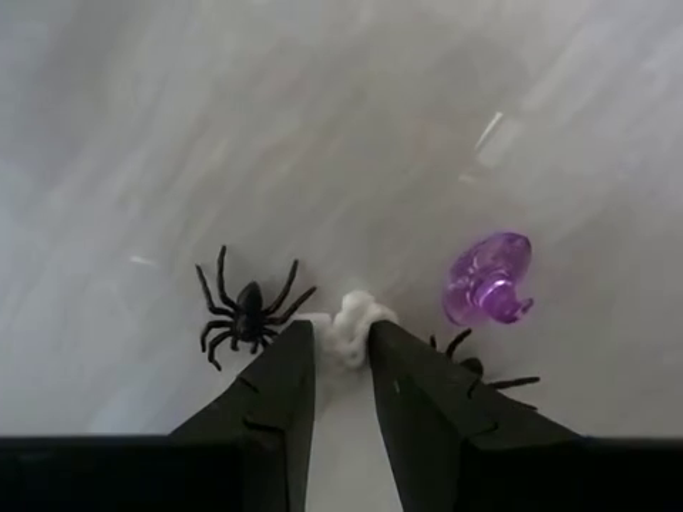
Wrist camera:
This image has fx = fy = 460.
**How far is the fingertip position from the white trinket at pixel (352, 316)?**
My estimate: 0.3 inches.

